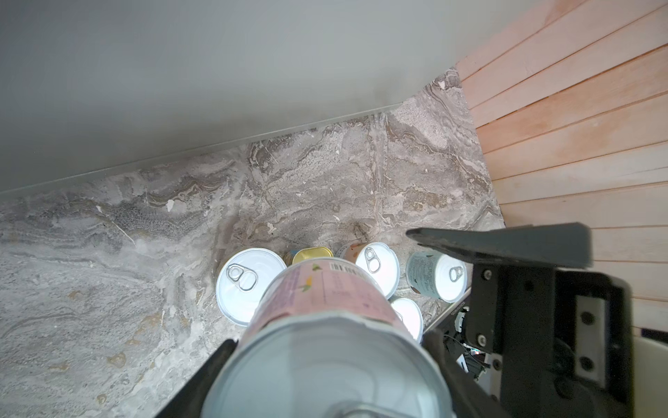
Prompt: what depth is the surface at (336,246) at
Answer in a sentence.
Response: Measured from the camera, the surface at (336,246) is 35.9 centimeters away.

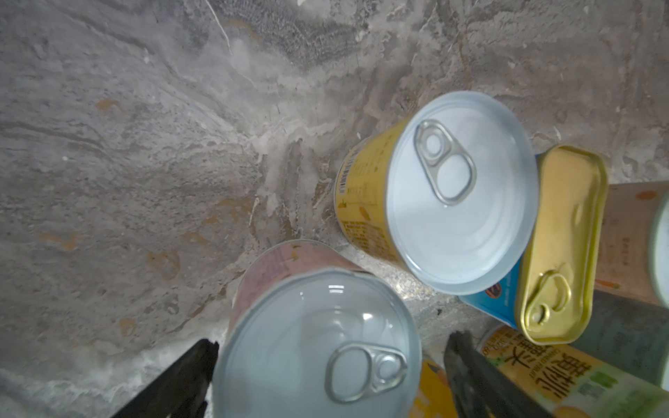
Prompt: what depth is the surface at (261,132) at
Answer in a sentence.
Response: Measured from the camera, the surface at (261,132) is 12.9 centimeters away.

